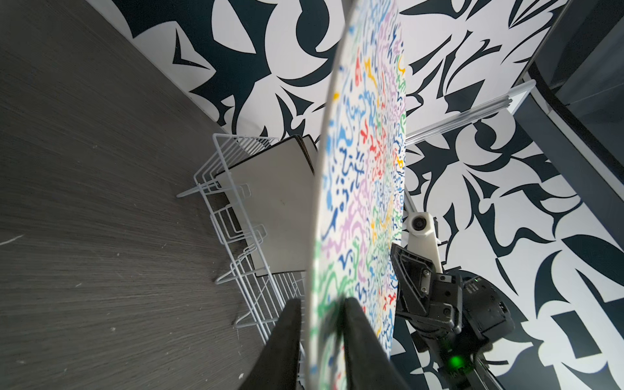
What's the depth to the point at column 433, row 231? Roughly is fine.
12 in
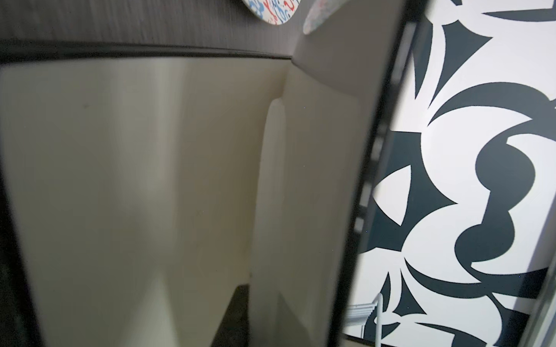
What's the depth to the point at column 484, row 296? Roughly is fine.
20 in
